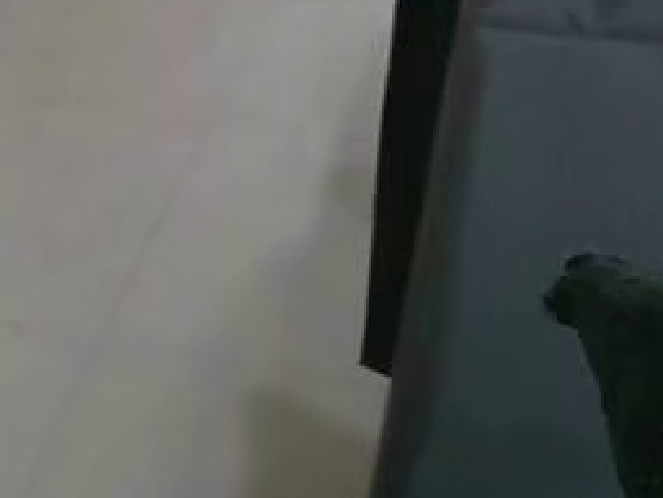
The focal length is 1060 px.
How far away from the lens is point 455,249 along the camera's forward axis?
23.7cm

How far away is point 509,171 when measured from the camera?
25.7cm

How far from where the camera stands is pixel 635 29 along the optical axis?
32.1cm

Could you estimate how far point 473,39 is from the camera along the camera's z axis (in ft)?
1.062

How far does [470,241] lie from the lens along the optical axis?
237mm

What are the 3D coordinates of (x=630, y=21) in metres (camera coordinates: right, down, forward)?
(0.090, -0.070, 0.326)

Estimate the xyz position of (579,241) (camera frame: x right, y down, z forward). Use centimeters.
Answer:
(5.2, -0.2, 23.5)

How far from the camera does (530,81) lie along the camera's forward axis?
0.968 feet

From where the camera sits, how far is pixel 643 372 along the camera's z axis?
95 millimetres

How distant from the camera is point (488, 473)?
182 mm

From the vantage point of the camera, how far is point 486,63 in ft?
1.007
